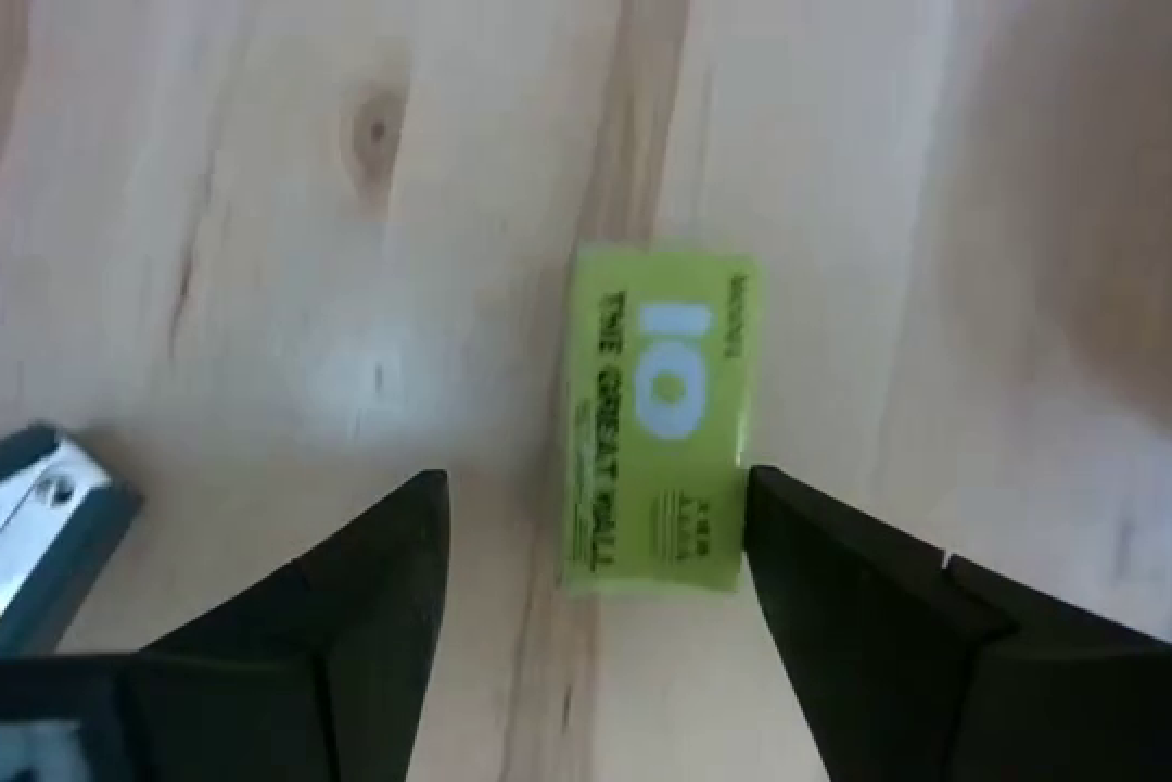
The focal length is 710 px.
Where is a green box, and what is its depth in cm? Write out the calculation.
Pixel: (663, 305)
Edge pixels: (649, 589), (666, 252)
Size in the image = √((666 - 649)² + (589 - 252)²) = 337 px
True size ≈ 4.9 cm
Depth = focal length × true size / size in the image = 710 × 4.9 / 337 = 10.3 cm
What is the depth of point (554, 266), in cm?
11.3
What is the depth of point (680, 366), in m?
0.101
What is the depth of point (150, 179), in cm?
11.2
